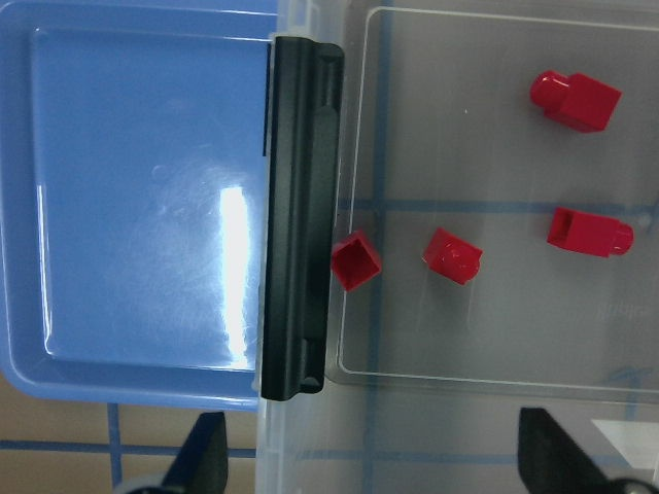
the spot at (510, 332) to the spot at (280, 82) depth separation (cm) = 20
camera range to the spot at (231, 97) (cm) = 39
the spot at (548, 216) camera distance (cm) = 40
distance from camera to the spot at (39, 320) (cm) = 42
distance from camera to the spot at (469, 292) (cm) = 41
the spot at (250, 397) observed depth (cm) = 41
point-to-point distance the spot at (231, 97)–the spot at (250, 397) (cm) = 25
